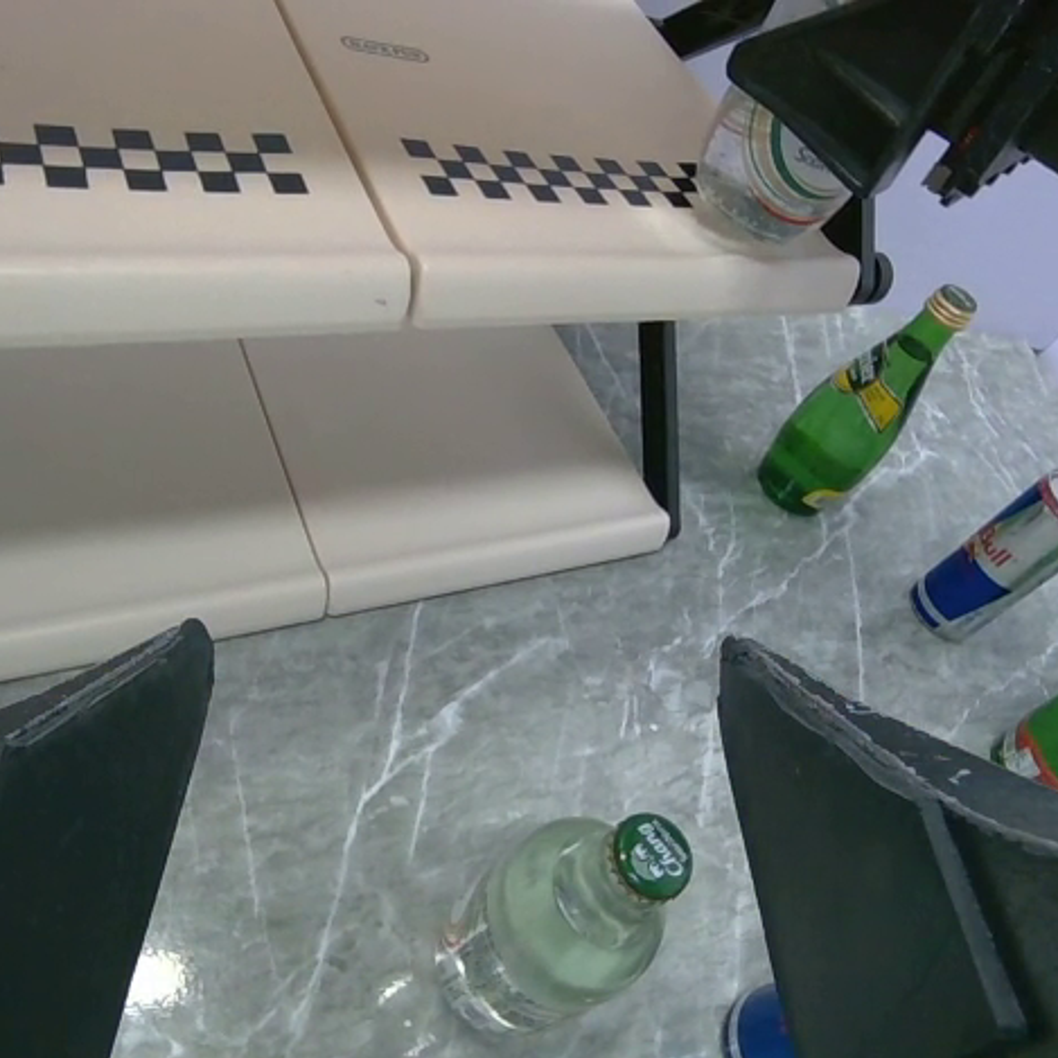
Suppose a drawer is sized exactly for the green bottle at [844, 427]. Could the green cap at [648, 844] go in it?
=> yes
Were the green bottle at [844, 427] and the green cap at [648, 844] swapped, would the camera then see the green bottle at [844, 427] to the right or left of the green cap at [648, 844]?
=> left
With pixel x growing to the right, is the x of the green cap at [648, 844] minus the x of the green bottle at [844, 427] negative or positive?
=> negative
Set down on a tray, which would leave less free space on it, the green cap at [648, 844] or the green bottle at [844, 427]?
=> the green bottle
